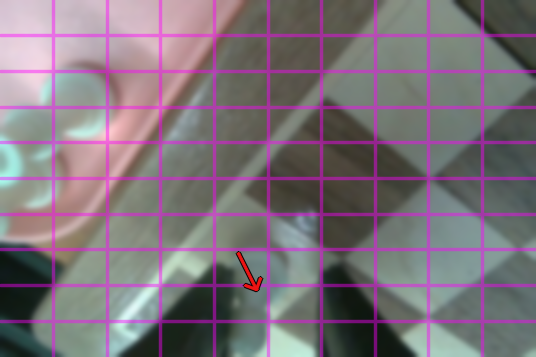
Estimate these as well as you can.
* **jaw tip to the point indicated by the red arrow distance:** 0.7 cm.
